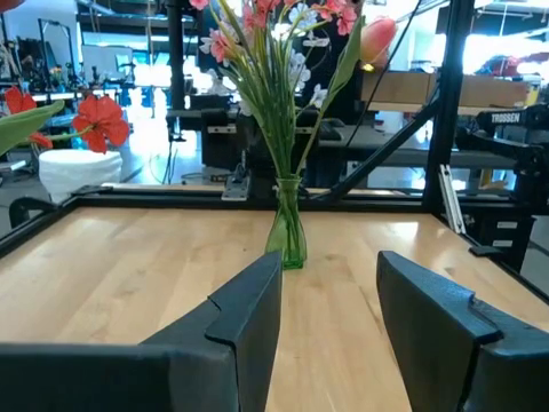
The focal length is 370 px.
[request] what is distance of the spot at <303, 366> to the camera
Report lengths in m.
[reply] About 0.339 m
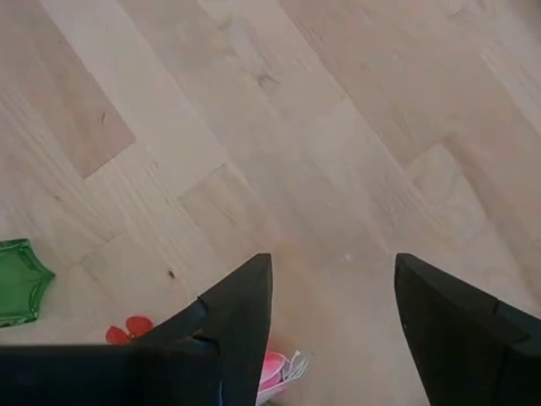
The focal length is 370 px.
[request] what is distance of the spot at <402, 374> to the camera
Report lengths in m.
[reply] About 0.250 m
